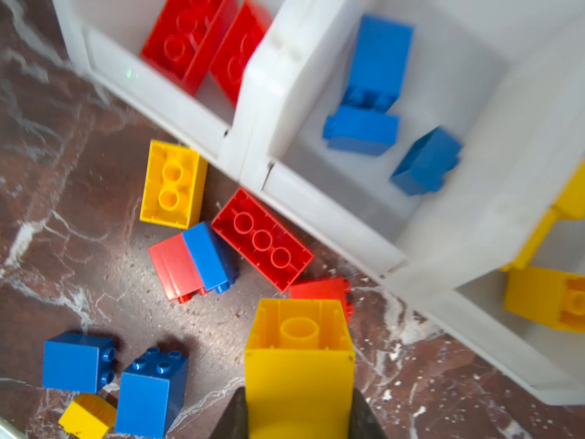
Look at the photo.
### If the image were cropped to keep only x >= width / 2, would the blue lego near <152, 395> be cut out?
Yes

### Which way, right or left in the image, would the blue brick near <383, 43> be shoved if the red lego near <246, 224> were pushed straight into it?
Right

### Which of the blue brick near <383, 43> or the red lego near <246, 224> survives longer if the picture is cropped upward from its bottom?
The blue brick

### Scanning the photo from top to bottom, do you reach the blue brick near <383, 43> after the blue lego near <152, 395>?
No

### Which way do you tap the red lego near <246, 224>, right or left in this view, to close the gap between it and the blue brick near <383, 43>?
Right

